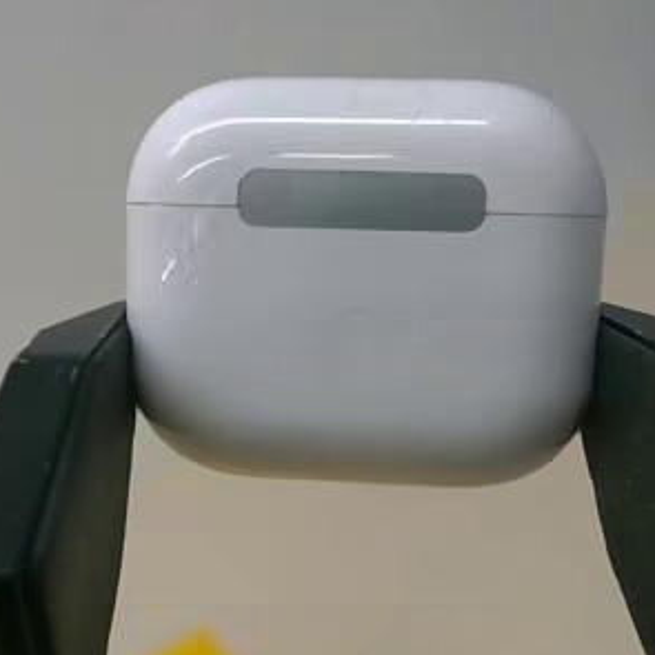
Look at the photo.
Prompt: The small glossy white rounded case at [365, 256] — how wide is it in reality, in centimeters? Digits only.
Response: 4.8

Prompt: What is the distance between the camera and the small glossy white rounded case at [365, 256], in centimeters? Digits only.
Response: 8.8

